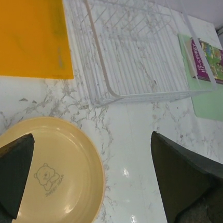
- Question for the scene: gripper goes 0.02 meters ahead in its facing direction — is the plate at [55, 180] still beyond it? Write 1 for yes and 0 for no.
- 1
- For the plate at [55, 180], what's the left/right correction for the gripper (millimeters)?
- Left: 67 millimeters.
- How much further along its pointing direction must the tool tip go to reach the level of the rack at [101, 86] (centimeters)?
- Around 27.5 centimeters.
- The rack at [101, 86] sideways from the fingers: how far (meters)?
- Right: 0.020 meters.
